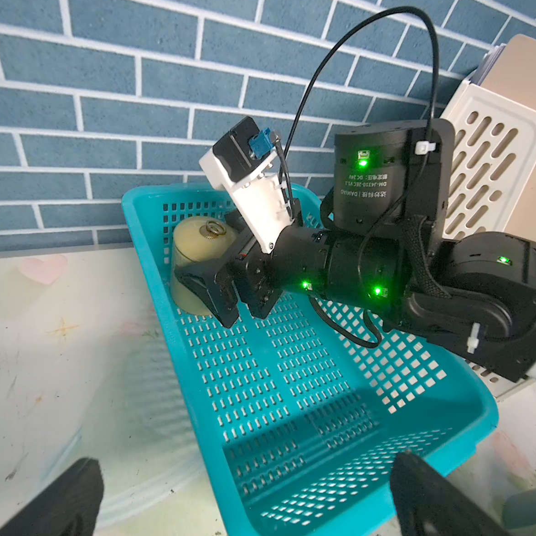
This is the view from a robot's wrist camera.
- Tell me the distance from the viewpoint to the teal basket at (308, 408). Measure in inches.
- 13.4 in.
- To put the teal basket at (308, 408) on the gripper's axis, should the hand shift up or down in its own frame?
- Down.
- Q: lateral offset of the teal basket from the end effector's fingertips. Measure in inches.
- Right 2.7 in.
